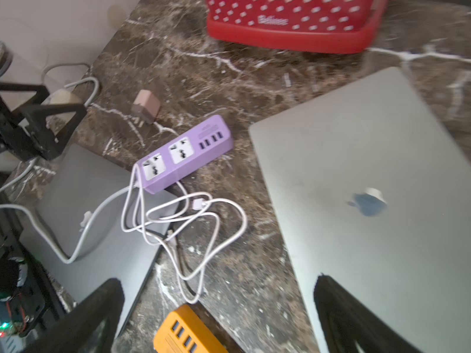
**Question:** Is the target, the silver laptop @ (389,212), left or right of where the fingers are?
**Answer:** My answer: right.

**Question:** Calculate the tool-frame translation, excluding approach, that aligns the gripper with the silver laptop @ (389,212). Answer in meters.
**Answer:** Move the gripper 0.192 meters right and 0.048 meters down.

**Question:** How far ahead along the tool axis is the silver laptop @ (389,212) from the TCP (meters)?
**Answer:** Close to 0.122 meters.

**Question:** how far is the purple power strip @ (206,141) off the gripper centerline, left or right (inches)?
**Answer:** Maybe 0.8 inches left.

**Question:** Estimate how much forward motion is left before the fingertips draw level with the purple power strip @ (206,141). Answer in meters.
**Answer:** Looks like 0.230 meters.

